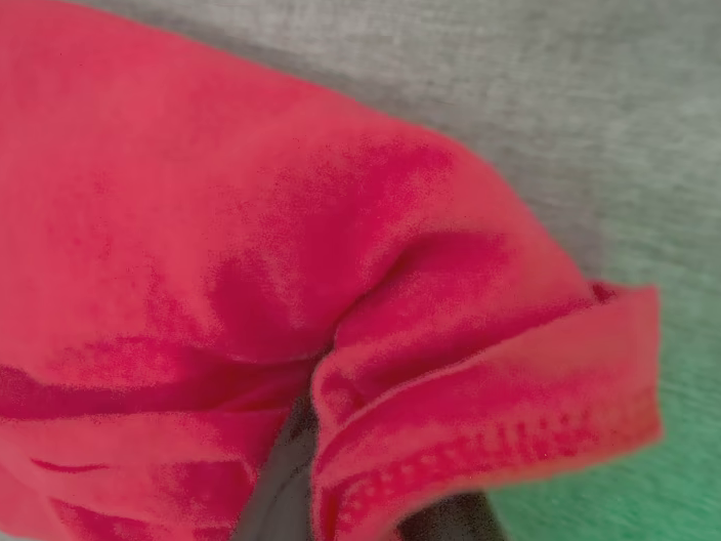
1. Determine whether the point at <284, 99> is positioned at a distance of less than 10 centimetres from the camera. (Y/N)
Y
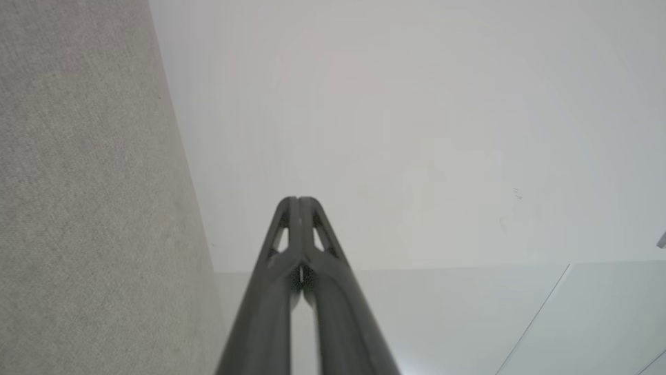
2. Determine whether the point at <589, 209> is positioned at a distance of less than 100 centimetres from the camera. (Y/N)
Y
